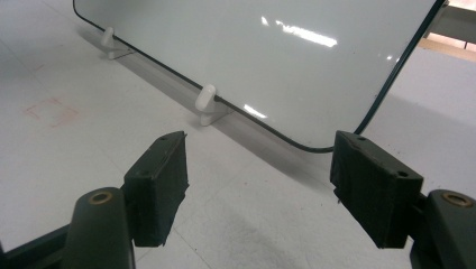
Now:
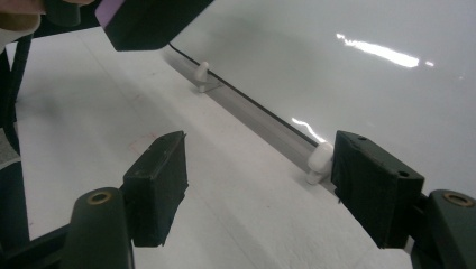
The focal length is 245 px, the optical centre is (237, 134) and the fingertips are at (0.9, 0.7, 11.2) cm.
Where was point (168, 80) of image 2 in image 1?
[77, 49]
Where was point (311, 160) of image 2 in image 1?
[197, 102]
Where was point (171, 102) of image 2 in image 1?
[78, 69]
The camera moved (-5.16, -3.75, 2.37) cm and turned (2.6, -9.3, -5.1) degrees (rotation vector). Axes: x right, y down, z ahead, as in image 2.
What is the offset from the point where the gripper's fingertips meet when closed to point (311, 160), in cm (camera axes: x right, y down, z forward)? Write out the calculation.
In image 1: (197, 102)
Lens distortion: small
With the camera's turn undone = (197, 102) rotated by (-2.6, 9.3, 5.1) degrees = (240, 112)
Shift in x = 240 - 311 = -71 px
Pixels from centre = 240 - 237 = 3 px
Depth = (focal length * move right - pixels from centre * move ahead) / shift = (245 * (-5.16) - 3 * 2.37) / (-71) = (-1264.2 - 7.11) / (-71) = -1271.31 / (-71) = 17.9 cm
Right of the camera = (x - centre x) * depth / focal length = (311 - 237) * 17.9 / 245 = 5.4 cm
Down from the camera = (y - centre y) * depth / focal length = (160 - 134) * 17.9 / 245 = 1.9 cm
Offset = (right, down, depth) - fingertips = (5.4, 1.9, 17.9) - (0.9, 0.7, 11.2) = (4.5, 1.2, 6.7) cm
Between the fingers? no
